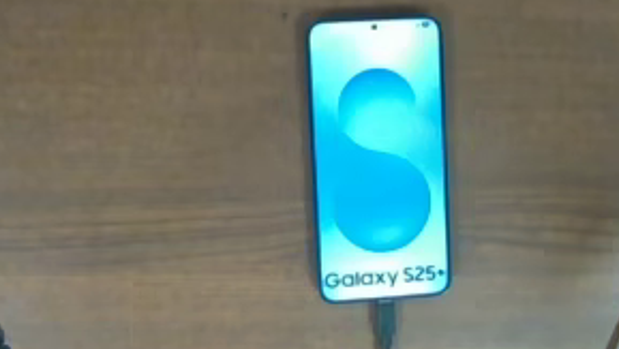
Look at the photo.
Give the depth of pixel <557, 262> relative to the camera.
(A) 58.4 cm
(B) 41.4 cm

B

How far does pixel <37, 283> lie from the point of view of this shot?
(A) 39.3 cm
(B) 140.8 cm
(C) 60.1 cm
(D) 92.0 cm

A

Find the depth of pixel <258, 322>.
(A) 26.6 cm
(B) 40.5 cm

B

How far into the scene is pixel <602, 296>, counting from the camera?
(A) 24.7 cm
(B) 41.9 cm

B

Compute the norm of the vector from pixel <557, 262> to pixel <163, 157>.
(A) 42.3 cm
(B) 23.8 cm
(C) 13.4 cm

B

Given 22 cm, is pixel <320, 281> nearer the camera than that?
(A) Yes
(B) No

B

